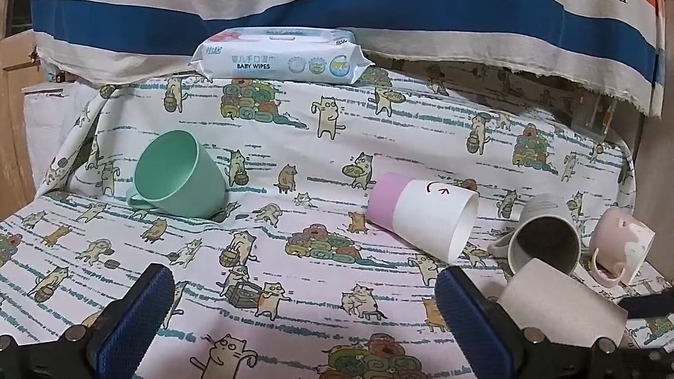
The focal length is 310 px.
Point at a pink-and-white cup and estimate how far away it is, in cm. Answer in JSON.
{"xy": [434, 217], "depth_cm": 27.5}
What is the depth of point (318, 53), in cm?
34.0
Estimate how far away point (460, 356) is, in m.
0.180
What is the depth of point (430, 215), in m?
0.280
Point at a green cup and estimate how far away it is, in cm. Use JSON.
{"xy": [196, 178], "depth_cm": 31.4}
